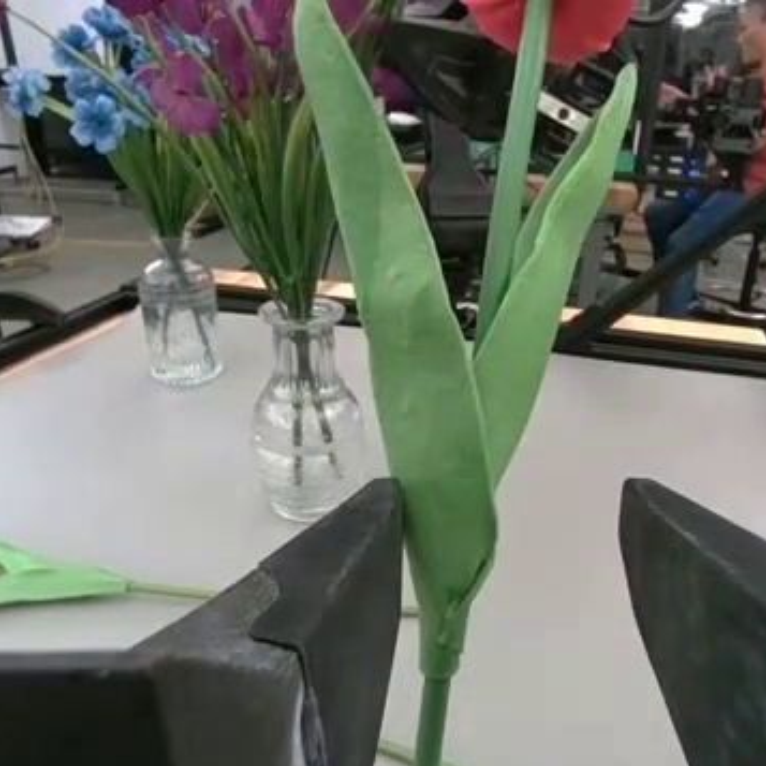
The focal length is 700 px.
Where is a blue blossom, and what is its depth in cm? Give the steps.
Pixel: (95, 125)
Edges: (98, 95), (98, 151)
Size in pixels = 151 - 95 = 56 px
Physical size ~ 3.9 cm
Depth = focal length * physical size / size in pixels = 700 * 3.9 / 56 = 48.8 cm
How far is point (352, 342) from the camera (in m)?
0.72
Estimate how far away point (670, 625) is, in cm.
8.7
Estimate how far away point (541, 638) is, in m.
0.37
